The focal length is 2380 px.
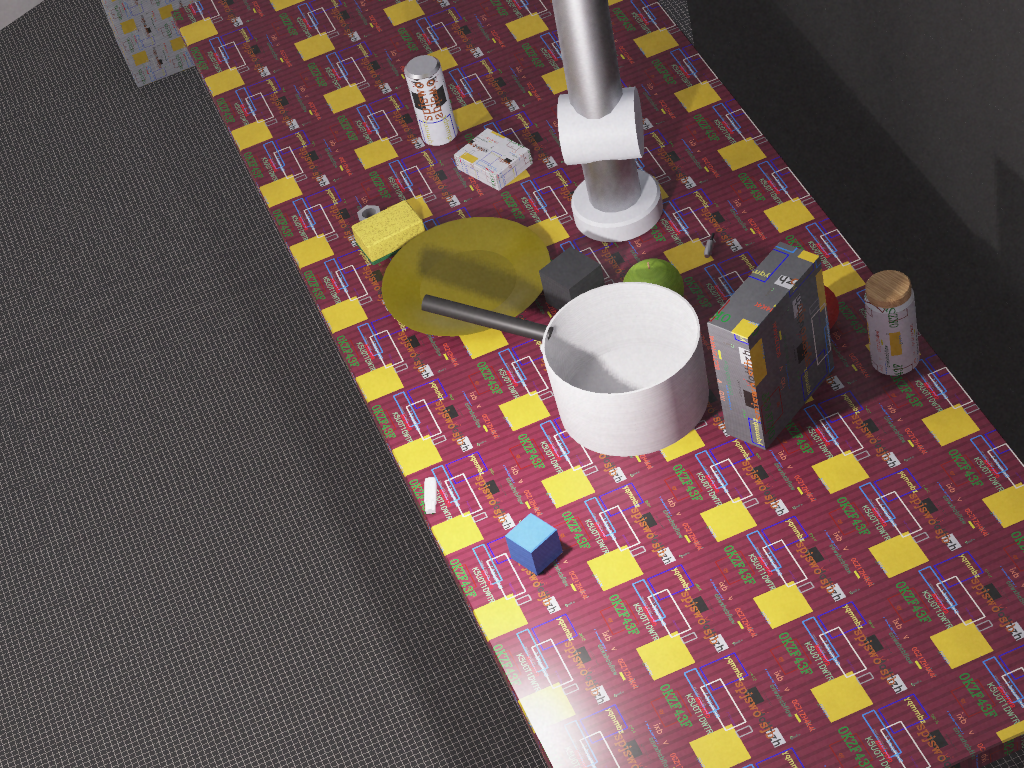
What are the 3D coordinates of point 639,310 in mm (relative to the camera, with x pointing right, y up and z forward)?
(165, 95, 3076)

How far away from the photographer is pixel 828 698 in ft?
8.799

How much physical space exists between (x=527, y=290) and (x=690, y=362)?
362 mm

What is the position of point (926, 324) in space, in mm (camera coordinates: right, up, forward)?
(639, 92, 3672)

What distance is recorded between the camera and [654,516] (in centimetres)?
291.7

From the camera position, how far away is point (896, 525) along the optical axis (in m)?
2.838

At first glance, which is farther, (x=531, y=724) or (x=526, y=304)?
(x=526, y=304)

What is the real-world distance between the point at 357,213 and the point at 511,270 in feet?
0.875

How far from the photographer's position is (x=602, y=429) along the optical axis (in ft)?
9.733

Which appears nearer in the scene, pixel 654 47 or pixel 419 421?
pixel 419 421

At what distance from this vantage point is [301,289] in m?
4.429

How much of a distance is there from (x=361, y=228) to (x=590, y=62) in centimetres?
43.8

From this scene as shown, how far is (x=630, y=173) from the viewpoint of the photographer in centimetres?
323.4

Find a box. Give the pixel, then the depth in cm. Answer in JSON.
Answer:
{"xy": [493, 159], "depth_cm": 340.3}

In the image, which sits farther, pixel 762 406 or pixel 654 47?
pixel 654 47

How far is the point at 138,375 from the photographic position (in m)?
4.347

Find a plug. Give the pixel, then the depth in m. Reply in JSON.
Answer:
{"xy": [430, 495], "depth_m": 2.992}

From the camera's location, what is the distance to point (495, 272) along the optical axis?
128.83 inches

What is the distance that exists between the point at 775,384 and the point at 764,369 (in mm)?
45
